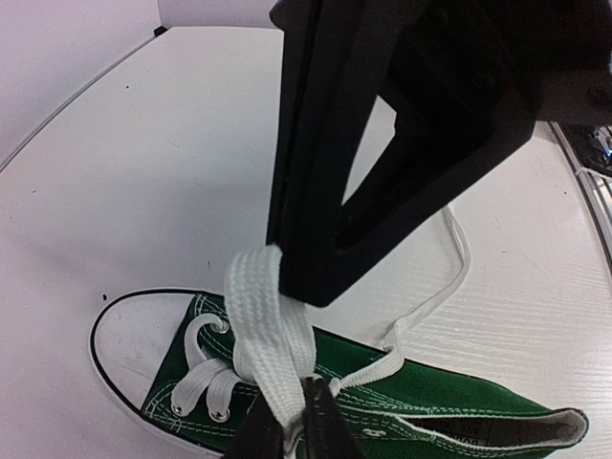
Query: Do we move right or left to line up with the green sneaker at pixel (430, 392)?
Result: Right.
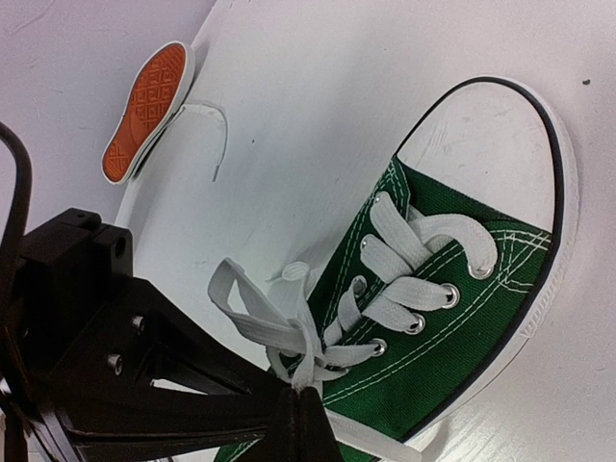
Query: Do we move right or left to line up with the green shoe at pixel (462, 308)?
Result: Right.
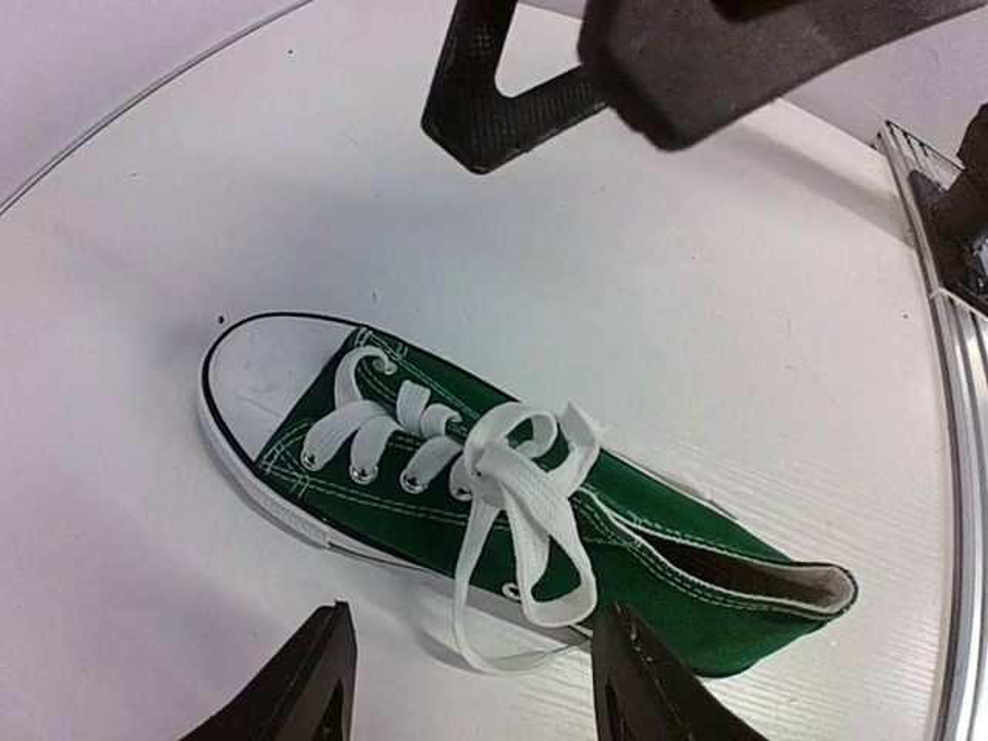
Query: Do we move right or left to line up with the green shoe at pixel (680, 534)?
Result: Right.
